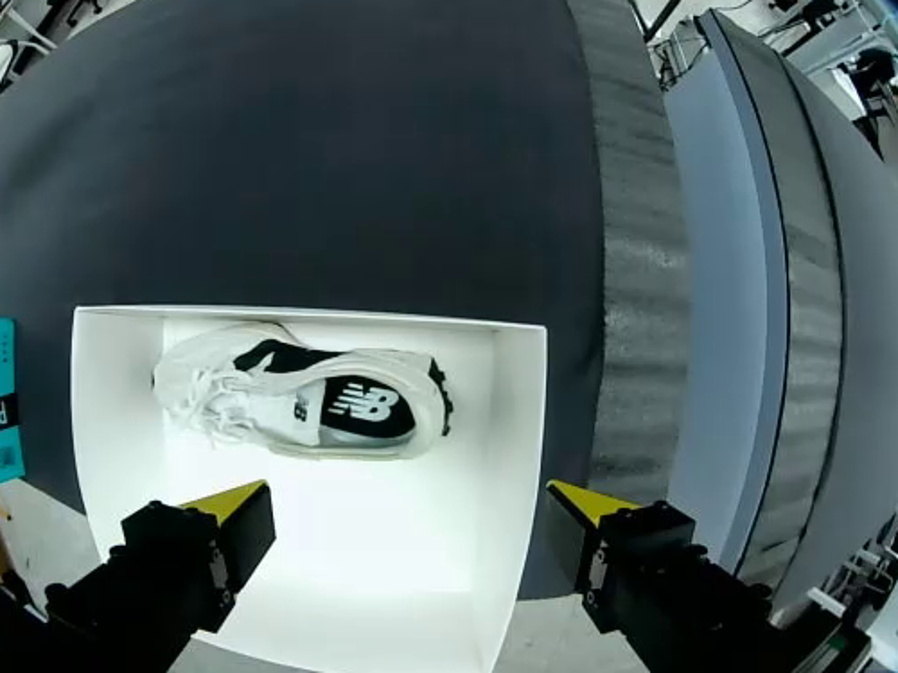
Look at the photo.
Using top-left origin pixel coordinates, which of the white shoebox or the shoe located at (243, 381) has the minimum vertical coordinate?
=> the shoe
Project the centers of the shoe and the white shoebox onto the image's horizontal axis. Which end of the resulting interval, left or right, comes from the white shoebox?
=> right
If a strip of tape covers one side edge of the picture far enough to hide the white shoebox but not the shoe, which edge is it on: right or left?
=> right
